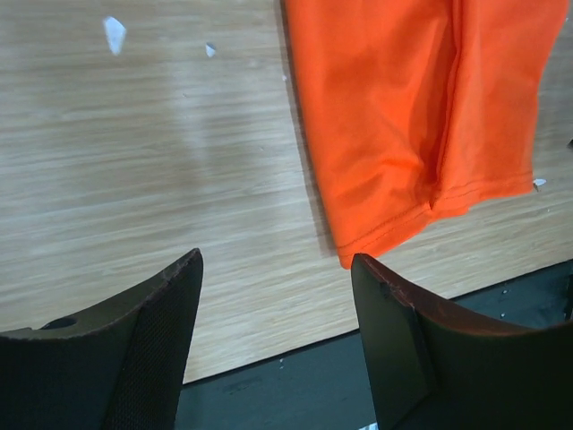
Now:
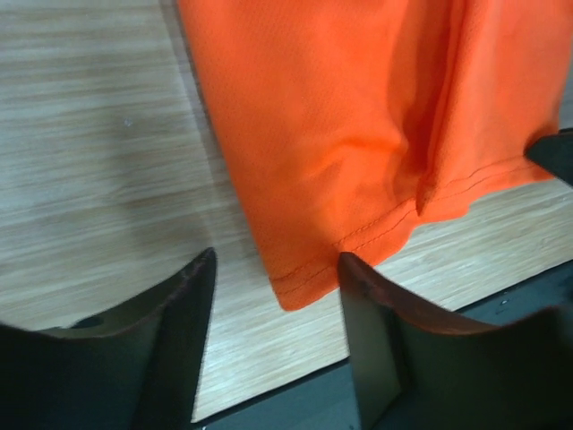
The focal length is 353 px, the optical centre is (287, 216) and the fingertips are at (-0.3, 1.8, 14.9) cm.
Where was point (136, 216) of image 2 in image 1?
[260, 203]
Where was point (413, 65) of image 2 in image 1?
[425, 115]
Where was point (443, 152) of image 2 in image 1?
[445, 168]
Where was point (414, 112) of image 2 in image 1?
[427, 144]
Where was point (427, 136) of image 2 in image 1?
[436, 160]
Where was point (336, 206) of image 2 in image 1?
[378, 201]
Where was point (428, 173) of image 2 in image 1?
[437, 182]
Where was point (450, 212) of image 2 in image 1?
[453, 210]
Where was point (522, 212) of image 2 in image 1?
[513, 219]
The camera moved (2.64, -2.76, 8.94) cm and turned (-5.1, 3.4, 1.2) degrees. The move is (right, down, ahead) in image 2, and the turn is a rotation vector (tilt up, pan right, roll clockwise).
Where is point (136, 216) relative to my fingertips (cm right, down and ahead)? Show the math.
Same point in image 1: (260, 203)
Lens distortion: small
Corrected for the turn = (260, 203) rotated by (5.1, -3.4, -1.2) degrees = (238, 172)
Parallax in x = 238 − 136 = 102 px
Pixels from centre = 238 − 287 = -49 px
Depth = (focal length × move right − pixels from centre × move ahead) ÷ parallax = (353 × 2.64 − (-49) × 8.94) ÷ 102 = (931.92 − (-438.06)) ÷ 102 = 1369.98 ÷ 102 = 13.4 cm
Right of the camera = (x − centre x) × depth ÷ focal length = (136 − 287) × 13.4 ÷ 353 = -5.7 cm
Down from the camera = (y − centre y) × depth ÷ focal length = (216 − 216) × 13.4 ÷ 353 = 0.0 cm
From the fingertips = (right, down, depth) − fingertips = (-5.7, 0.0, 13.4) − (-0.3, 1.8, 14.9) = (-5.4, -1.8, -1.5) cm
Between the fingers? no
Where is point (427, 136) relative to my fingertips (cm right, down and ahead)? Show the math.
Same point in image 1: (436, 160)
Lens distortion: small, but the parallax is too slight for a reliable depth
Estimated depth ≈ 15.6 cm
Right of the camera = (x − centre x) × depth ÷ focal length = (427 − 287) × 15.6 ÷ 353 = 6.2 cm
Down from the camera = (y − centre y) × depth ÷ focal length = (136 − 216) × 15.6 ÷ 353 = -3.5 cm
From the fingertips = (right, down, depth) − fingertips = (6.2, -3.5, 15.6) − (-0.3, 1.8, 14.9) = (6.5, -5.3, 0.7) cm
Between the fingers? no
